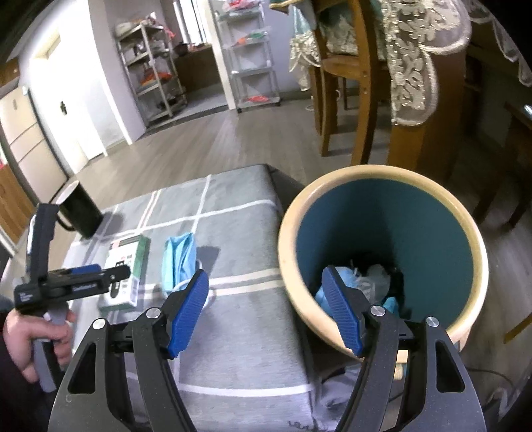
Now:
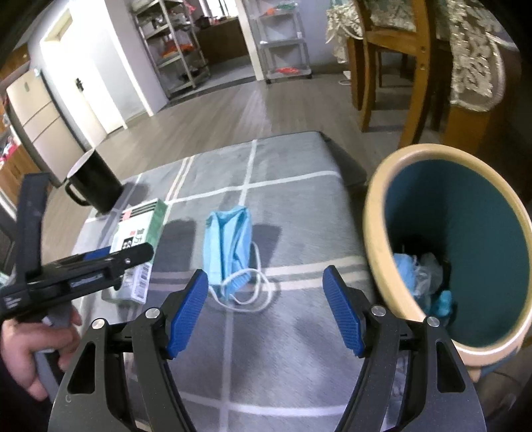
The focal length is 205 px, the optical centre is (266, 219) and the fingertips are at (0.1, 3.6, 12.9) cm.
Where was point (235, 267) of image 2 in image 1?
[182, 278]
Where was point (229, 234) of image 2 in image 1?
[179, 254]
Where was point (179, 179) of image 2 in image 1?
[148, 210]
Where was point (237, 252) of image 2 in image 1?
[183, 267]
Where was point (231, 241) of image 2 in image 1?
[180, 259]
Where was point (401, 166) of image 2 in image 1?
[324, 189]
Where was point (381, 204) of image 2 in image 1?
[294, 226]
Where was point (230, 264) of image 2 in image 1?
[178, 275]
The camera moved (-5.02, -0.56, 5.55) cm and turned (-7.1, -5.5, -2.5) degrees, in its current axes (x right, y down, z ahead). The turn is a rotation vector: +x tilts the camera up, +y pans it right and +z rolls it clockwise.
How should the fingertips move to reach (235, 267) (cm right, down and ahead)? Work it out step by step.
Same point in image 1: (182, 278)
Lens distortion: too large to triangulate
Depth by eye ~ 17.4 cm
Right of the camera = (x - centre x) * depth / focal length = (235 - 266) * 17.4 / 205 = -2.6 cm
Down from the camera = (y - centre y) * depth / focal length = (267 - 219) * 17.4 / 205 = 4.1 cm
Offset = (right, down, depth) - fingertips = (-2.6, 4.1, 17.4) - (0.1, 3.6, 12.9) = (-2.7, 0.5, 4.5) cm
If I closed now, would that point be between the fingertips? no
